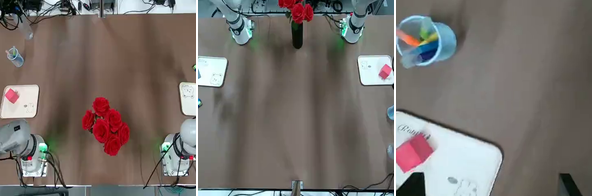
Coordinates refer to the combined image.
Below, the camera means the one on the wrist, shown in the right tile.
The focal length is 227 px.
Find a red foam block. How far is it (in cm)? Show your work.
Location: (412, 153)
Edges: (405, 142), (421, 163)
Span in pixels = √((421 - 405)² + (163 - 142)²) = 26 px
Real span ≈ 6.1 cm
Distance = focal length · real span / span in pixels = 227 · 6.1 / 26 = 53.3 cm
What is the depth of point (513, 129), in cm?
53.9
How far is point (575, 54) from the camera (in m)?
0.484
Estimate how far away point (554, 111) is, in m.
0.519
